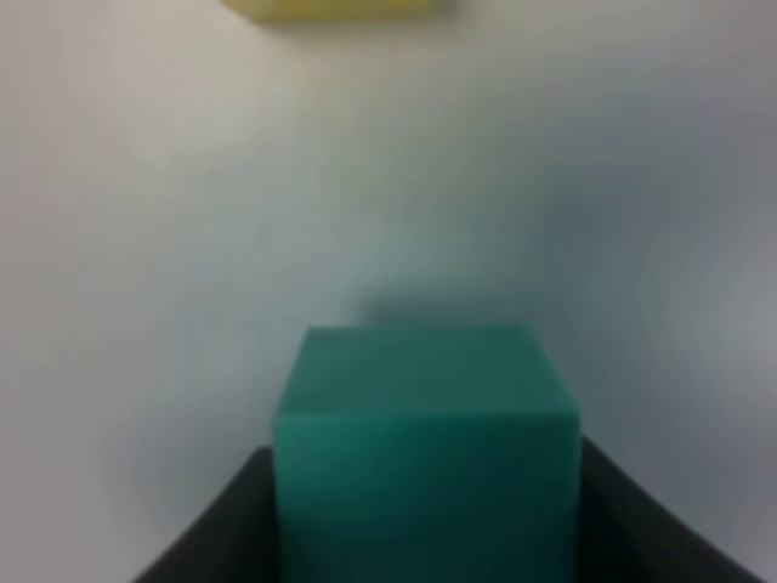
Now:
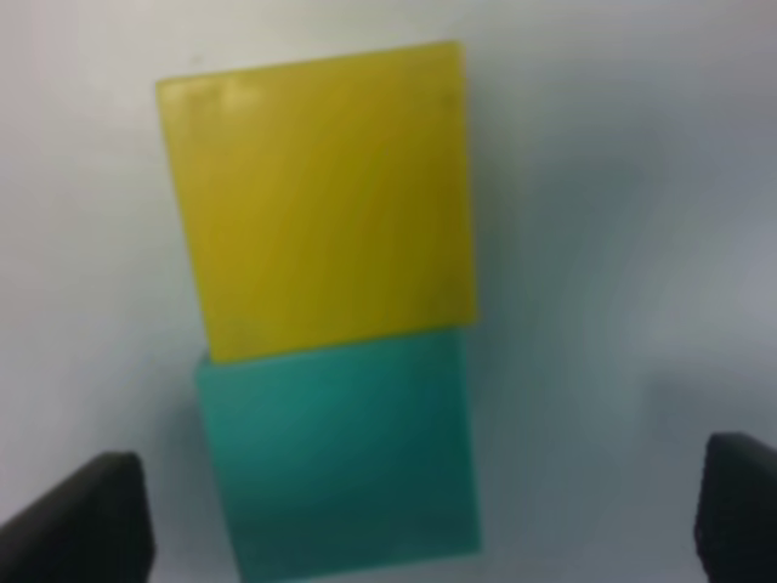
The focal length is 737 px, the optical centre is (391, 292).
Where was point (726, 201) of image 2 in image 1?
out of view
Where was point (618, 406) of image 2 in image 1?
[589, 94]
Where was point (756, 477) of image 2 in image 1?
on the gripper
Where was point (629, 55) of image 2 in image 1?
out of view
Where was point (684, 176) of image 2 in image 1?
out of view
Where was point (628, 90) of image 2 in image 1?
out of view
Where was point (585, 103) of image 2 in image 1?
out of view
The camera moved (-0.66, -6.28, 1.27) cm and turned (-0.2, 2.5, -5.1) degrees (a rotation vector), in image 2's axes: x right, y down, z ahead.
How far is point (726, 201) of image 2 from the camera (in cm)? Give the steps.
In image 1: out of view, so can't triangulate
Estimated depth ≈ 14.0 cm
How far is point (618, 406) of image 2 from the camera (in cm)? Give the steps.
In image 1: (589, 94)
Lens distortion: small
With the camera's turn undone = (589, 94) rotated by (0.2, -2.5, 5.1) degrees = (572, 110)
Shift in y = 110 − 406 = -296 px
Pixels from centre = 110 − 292 = -182 px
Depth = (focal length × move down − pixels from centre × move ahead) ÷ shift = (737 × (-6.28) − (-182) × 1.27) ÷ (-296) = (-4628.36 − (-231.14)) ÷ (-296) = -4397.22 ÷ (-296) = 14.9 cm
